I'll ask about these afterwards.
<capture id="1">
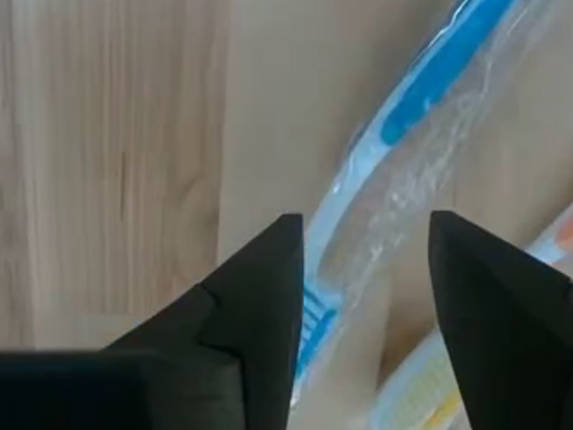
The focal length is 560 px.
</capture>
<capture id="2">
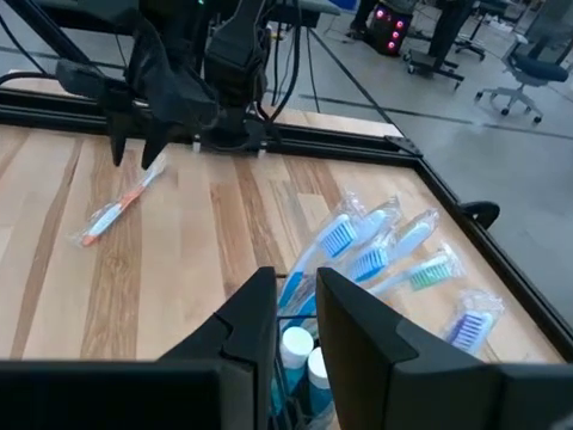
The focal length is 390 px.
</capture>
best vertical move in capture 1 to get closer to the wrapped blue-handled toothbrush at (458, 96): up
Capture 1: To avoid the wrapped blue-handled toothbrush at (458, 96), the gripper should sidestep left.
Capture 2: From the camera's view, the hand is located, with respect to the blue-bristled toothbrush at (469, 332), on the left.
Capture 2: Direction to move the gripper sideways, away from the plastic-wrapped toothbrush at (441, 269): left.
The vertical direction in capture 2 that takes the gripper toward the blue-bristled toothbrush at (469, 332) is down.
